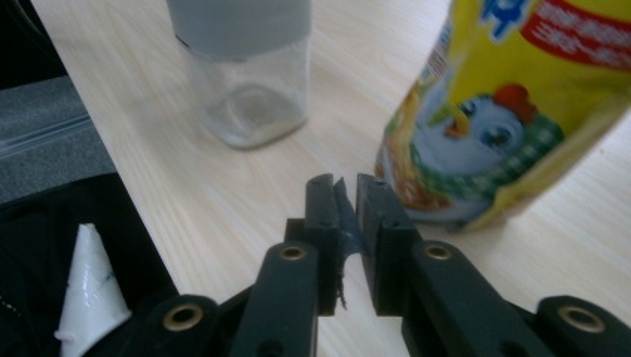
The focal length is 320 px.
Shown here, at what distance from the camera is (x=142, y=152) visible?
0.722 feet

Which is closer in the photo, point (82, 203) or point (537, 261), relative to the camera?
point (537, 261)

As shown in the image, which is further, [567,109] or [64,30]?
[64,30]

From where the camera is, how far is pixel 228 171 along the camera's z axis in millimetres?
211

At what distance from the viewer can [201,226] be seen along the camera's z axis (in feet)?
0.600

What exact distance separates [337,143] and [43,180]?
1104 mm

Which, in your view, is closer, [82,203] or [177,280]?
[177,280]

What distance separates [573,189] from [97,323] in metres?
0.344

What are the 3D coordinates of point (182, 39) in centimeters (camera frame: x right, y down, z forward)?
(-7.6, -8.0, 18.5)

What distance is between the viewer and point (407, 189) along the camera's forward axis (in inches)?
6.47

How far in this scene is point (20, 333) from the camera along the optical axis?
0.786 feet

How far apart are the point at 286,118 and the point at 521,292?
17.2 cm

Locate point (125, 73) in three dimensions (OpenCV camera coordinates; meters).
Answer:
(-0.168, -0.093, 0.286)

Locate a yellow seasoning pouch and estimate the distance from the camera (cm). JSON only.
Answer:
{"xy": [508, 112], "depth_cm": 11.1}

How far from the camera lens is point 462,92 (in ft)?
0.399

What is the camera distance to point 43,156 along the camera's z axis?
1023 millimetres

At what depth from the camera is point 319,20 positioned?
0.374 meters

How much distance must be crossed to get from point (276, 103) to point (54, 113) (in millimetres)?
1330
